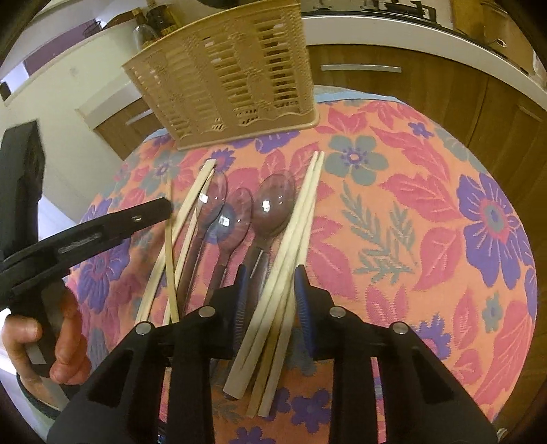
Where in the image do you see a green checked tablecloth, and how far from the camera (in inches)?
No green checked tablecloth in view
Point to the flowered tablecloth, then give the depth in inches.
column 427, row 212, 5.3 inches
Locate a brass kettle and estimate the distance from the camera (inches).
Can't see any brass kettle
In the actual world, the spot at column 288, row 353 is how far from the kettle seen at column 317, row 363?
Kettle not found
